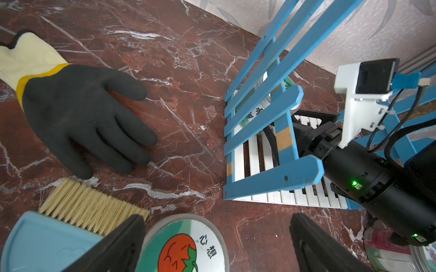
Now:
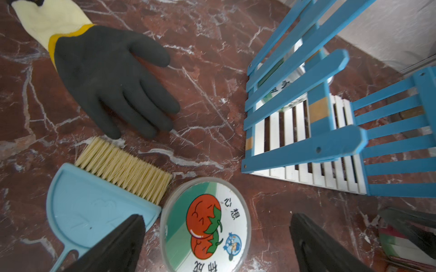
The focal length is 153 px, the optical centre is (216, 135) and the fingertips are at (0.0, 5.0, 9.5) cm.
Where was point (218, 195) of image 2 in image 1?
[193, 234]
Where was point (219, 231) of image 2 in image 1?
out of view
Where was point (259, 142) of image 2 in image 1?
[239, 167]
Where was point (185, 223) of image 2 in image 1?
[157, 270]
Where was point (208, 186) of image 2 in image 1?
[182, 225]
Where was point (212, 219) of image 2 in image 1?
[186, 261]
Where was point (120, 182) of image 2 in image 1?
[91, 225]
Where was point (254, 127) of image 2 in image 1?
[233, 152]
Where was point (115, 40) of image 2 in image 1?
[90, 77]
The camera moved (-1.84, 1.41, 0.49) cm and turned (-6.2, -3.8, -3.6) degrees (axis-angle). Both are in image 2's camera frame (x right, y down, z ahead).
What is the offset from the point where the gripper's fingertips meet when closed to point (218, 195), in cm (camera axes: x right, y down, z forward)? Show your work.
Match in image 1: (193, 234)
Lens distortion: small
Without the rotation = (193, 234) rotated by (6.2, 3.8, 3.6) degrees = (199, 210)
Parallax in x = 199 - 218 = -19 px
Pixels from centre = 199 - 216 = -17 px
Depth = (focal length × move right - pixels from centre × move ahead) / parallax = (153 × (-1.84) - (-17) × 0.49) / (-19) = (-281.52 - (-8.33)) / (-19) = -273.19 / (-19) = 14.4 cm
Right of the camera ≈ 0.1 cm
Down from the camera ≈ 5.4 cm
From the fingertips = (right, down, depth) - fingertips = (0.1, 5.4, 14.4) - (0.0, 5.0, 9.5) = (0.1, 0.4, 4.9) cm
Would the fingertips close on that exact spot? no
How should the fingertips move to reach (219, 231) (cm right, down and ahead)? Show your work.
Match in image 1: out of view, so can't triangulate
Depth ≈ 13.6 cm
Right of the camera ≈ 0.3 cm
Down from the camera ≈ 8.1 cm
From the fingertips = (right, down, depth) - fingertips = (0.3, 8.1, 13.6) - (0.0, 5.0, 9.5) = (0.3, 3.1, 4.1) cm
Would the fingertips close on that exact spot? no
